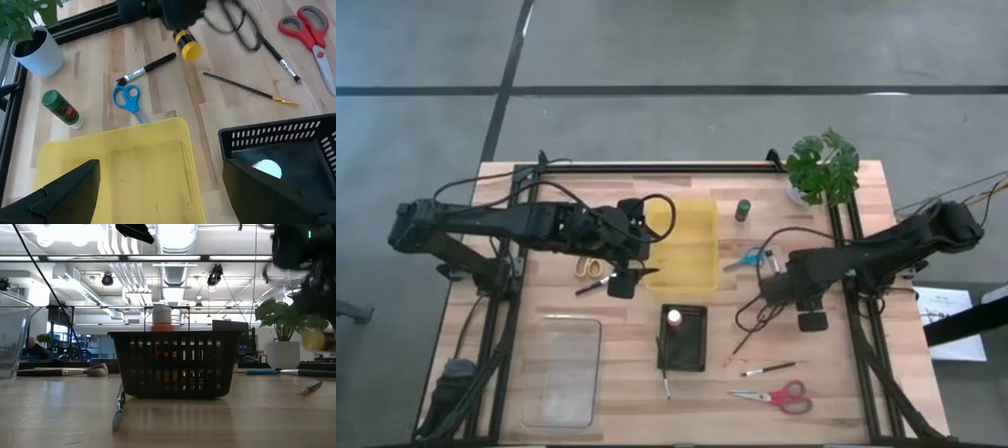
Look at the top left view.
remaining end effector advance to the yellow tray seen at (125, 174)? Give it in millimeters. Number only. 246
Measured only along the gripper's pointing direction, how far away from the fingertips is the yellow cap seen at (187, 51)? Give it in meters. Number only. 0.313
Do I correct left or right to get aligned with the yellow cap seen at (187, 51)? right
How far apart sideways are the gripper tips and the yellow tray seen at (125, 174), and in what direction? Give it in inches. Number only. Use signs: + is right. -1.6
